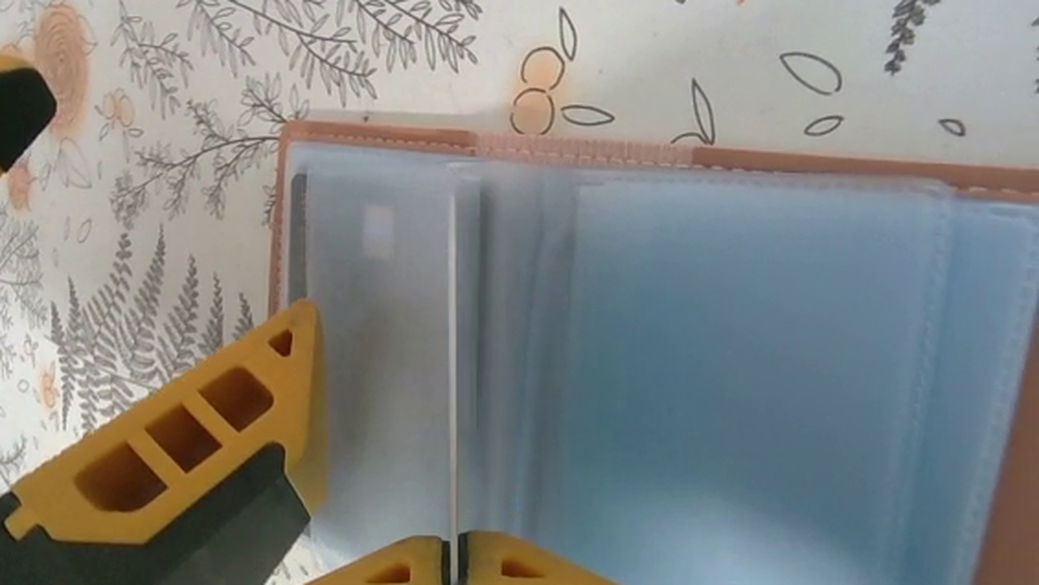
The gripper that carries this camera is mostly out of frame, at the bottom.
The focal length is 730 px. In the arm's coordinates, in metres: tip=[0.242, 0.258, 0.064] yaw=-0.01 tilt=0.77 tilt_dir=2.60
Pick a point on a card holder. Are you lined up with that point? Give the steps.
Card holder: pixel (734, 385)
Where the gripper would land if lowered vertically: (611, 487)
Gap right in the image ≈ 0.020 m
Gap up in the image ≈ 0.020 m
Image right, in the arm's axes = (cos(yaw), sin(yaw)) = (cos(-0.01), sin(-0.01)) = (1.000, -0.010)
Image up, in the arm's axes = (-sin(yaw), cos(yaw)) = (0.010, 1.000)
Move = gap right × image right + gap up × image up = 0.020 × (1.000, -0.010) + 0.020 × (0.010, 1.000) = (0.020, 0.020) m
Goal = tip + move = (0.242, 0.258) + (0.020, 0.020) = (0.262, 0.278) m
Distance to move = √(0.020² + 0.020²) = 0.028 m
Lined up (within 0.02 m)? 0.028 ≥ 0.02, so no
